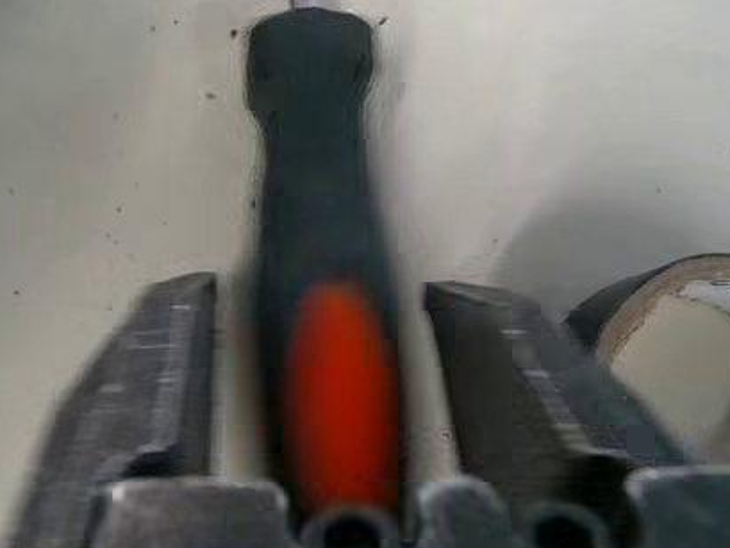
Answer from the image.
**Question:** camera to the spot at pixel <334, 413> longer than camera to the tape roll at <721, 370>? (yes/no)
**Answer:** no

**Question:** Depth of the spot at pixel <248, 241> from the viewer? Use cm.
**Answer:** 11.7

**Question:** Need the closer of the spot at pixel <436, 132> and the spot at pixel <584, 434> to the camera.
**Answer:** spot at pixel <584, 434>

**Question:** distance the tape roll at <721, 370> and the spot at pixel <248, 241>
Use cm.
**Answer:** 8.0

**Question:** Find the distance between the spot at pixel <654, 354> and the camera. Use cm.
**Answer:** 12.1

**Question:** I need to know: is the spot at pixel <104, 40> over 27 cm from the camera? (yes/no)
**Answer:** no

